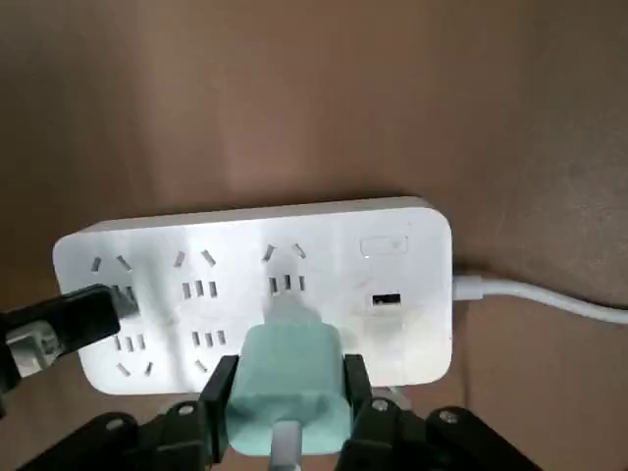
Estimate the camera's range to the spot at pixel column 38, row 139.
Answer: 0.189 m.
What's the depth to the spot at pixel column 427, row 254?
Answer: 0.164 m.
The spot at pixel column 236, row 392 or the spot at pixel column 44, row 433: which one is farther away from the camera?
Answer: The spot at pixel column 44, row 433.
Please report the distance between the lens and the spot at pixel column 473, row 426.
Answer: 0.096 m.
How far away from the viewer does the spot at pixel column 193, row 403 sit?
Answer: 0.112 m.
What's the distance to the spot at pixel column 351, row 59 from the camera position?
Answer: 0.173 m.
